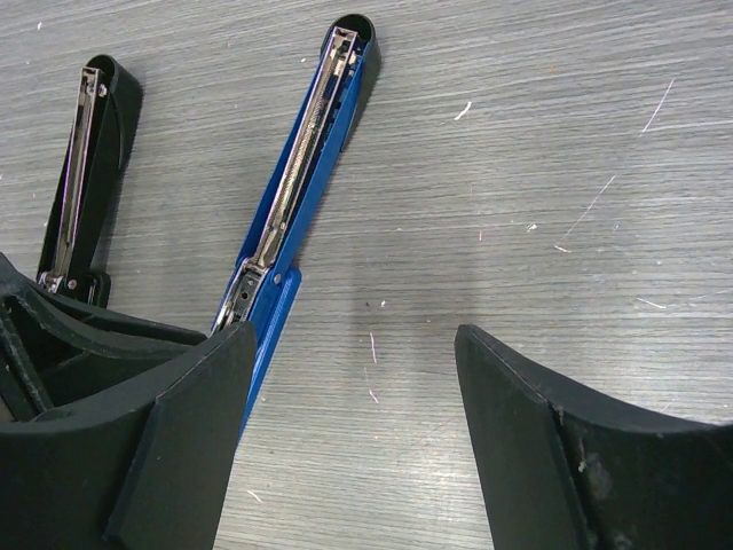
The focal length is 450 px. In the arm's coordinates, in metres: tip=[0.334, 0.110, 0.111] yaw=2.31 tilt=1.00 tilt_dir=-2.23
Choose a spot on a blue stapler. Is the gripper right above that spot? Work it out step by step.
Blue stapler: pixel (263, 285)
Going straight down, the gripper lands at: (406, 331)
Offset right in the picture: about -0.070 m
Offset up in the picture: about 0.024 m
Picture right, in the arm's axes = (cos(yaw), sin(yaw)) = (cos(2.31), sin(2.31)) = (-0.674, 0.739)
Picture up, in the arm's axes = (-sin(yaw), cos(yaw)) = (-0.739, -0.674)
Move = offset right * picture right + offset up * picture up = -0.070 * (-0.674, 0.739) + 0.024 * (-0.739, -0.674) = (0.029, -0.068) m
New position = tip + move = (0.334, 0.110) + (0.029, -0.068) = (0.363, 0.042) m
Distance to move = sqrt(0.029^2 + (-0.068)^2) = 0.074 m
Lined up (within 0.02 m)? 0.074 >= 0.02, so no
